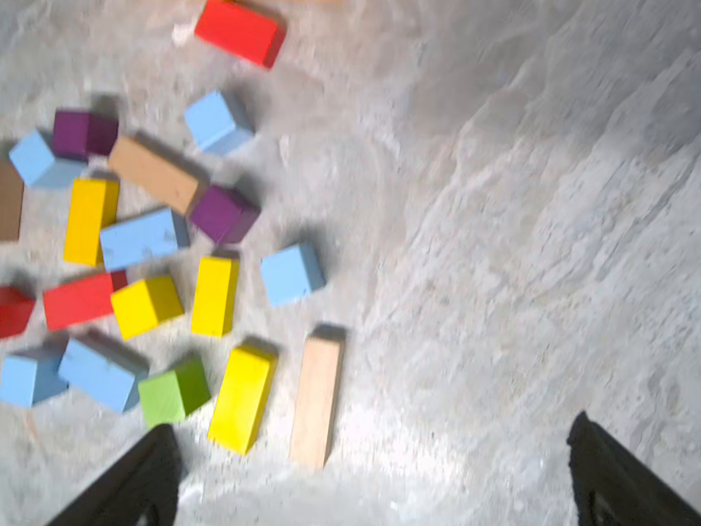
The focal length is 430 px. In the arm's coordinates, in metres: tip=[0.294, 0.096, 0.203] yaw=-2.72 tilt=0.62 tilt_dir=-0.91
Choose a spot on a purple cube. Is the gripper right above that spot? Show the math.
Purple cube: at (225, 216)
Spot straight below the gripper: (414, 326)
Gap right in the image ~ -0.127 m
Gap up in the image ~ 0.068 m
Image right, in the arm's axes = (cos(yaw), sin(yaw)) = (cos(-2.72), sin(-2.72)) = (-0.912, -0.409)
Image up, in the arm's axes = (-sin(yaw), cos(yaw)) = (0.409, -0.912)
Move = gap right * image right + gap up * image up = -0.127 * (-0.912, -0.409) + 0.068 * (0.409, -0.912) = (0.144, -0.010) m
Target = tip + move = (0.294, 0.096) + (0.144, -0.010) = (0.438, 0.086) m
Distance to move = sqrt(0.144**2 + (-0.010)**2) = 0.144 m
Lined up (within 0.02 m)? 0.144 >= 0.02, so no
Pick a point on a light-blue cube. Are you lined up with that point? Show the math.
Light-blue cube: at (217, 121)
Spot straight below the gripper: (414, 326)
Gap right in the image ~ -0.135 m
Gap up in the image ~ 0.131 m
Image right, in the arm's axes = (cos(yaw), sin(yaw)) = (cos(-2.72), sin(-2.72)) = (-0.912, -0.409)
Image up, in the arm's axes = (-sin(yaw), cos(yaw)) = (0.409, -0.912)
Move = gap right * image right + gap up * image up = -0.135 * (-0.912, -0.409) + 0.131 * (0.409, -0.912) = (0.177, -0.064) m
Target = tip + move = (0.294, 0.096) + (0.177, -0.064) = (0.471, 0.032) m
Distance to move = sqrt(0.177**2 + (-0.064)**2) = 0.188 m
Lined up (within 0.02 m)? 0.188 >= 0.02, so no
